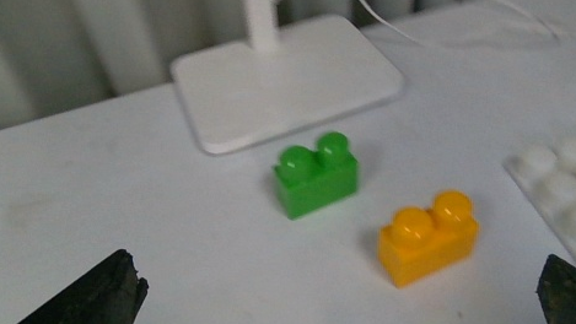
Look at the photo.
Q1. If a robot asked for the item further right, in the camera's view, chose wrongly, which did it take, the block at 423,239 or the green brick at 313,178?
A1. The green brick.

Q2. Suppose the picture is reflected across a vertical line. Would the green brick at 313,178 then sit to the left or right of the block at 423,239?
A2. Right.

Q3. If the image is covered over from the bottom upward, is the block at 423,239 hidden before the green brick at 313,178?
A3. Yes.

